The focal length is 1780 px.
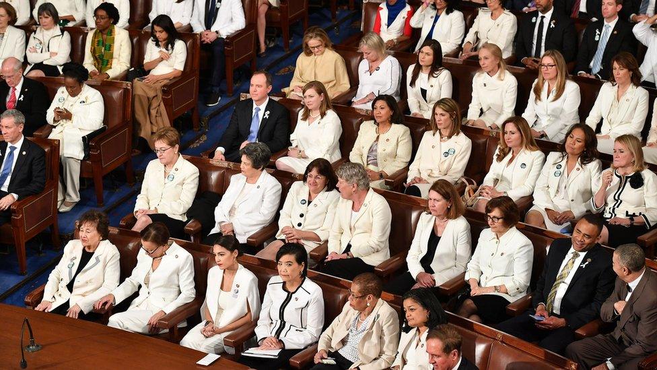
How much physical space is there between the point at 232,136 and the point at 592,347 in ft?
16.0

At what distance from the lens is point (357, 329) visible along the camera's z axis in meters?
8.65

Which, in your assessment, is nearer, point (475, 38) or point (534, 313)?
point (534, 313)

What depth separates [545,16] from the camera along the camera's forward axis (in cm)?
1330

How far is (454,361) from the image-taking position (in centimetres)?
757

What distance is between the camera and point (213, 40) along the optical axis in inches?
593

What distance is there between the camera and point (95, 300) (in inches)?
392

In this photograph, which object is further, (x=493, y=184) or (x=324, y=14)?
(x=324, y=14)

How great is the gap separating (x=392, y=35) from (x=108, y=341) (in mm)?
6395

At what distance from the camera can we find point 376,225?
1016 centimetres

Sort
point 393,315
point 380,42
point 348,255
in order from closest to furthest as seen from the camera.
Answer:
point 393,315, point 348,255, point 380,42

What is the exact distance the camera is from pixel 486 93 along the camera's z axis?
12.5 m

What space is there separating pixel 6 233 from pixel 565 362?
205 inches

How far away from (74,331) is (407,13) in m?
6.27

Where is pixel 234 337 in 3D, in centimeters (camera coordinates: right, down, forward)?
(-47, 77, 900)

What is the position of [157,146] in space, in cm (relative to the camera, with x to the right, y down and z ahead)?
(-109, -24, 1132)

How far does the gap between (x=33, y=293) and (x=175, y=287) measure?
83 cm

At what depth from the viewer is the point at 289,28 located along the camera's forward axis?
1728cm

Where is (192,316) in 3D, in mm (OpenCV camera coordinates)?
(-766, 741, 10055)

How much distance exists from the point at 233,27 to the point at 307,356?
22.8 ft

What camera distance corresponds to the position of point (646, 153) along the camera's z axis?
11.2 metres

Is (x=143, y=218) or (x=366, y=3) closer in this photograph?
(x=143, y=218)

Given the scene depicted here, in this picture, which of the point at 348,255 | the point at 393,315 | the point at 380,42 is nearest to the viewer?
the point at 393,315
